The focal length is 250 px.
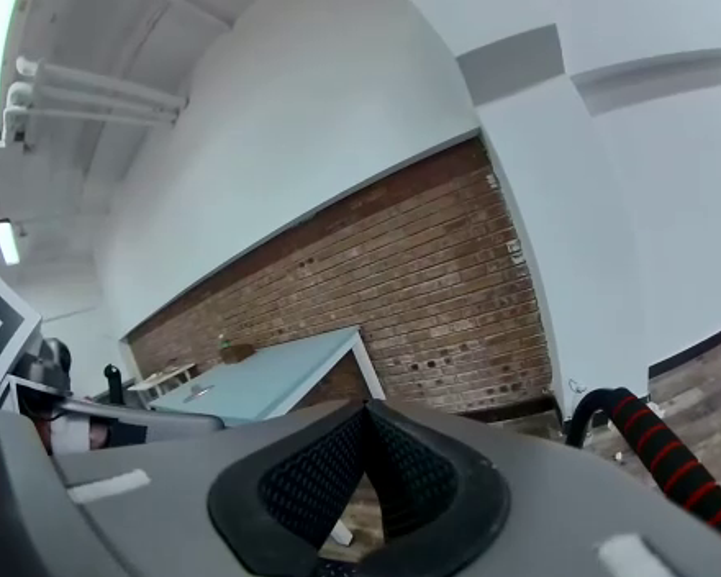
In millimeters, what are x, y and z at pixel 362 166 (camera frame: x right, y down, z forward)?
(10, -554, 1044)

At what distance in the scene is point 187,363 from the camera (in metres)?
2.361

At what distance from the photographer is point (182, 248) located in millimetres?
1728

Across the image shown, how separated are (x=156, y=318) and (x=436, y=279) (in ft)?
10.366

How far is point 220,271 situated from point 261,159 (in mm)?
946

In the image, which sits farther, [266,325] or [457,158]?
[266,325]

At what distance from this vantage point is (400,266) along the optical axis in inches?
47.74

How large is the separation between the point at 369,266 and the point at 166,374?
2473mm

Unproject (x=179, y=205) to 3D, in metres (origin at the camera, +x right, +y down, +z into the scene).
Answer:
(-1.439, -0.647, 1.648)

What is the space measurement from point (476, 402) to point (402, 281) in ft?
2.563

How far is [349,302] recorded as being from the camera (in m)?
1.374

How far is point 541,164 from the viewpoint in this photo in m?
0.708

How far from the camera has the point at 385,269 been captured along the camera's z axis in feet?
4.089

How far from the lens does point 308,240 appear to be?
1.387 m

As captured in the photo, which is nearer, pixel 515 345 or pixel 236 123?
pixel 515 345

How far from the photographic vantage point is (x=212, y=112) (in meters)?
1.340

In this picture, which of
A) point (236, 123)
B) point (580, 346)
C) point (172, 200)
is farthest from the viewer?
point (172, 200)

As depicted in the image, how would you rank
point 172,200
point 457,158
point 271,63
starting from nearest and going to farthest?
point 457,158 → point 271,63 → point 172,200

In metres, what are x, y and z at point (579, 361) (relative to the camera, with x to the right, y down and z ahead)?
(0.878, 0.301, 0.775)

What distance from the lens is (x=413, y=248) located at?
3.826 ft

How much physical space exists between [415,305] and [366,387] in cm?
62.3

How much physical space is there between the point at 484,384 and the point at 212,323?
2112 mm

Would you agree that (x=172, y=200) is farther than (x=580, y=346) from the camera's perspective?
Yes
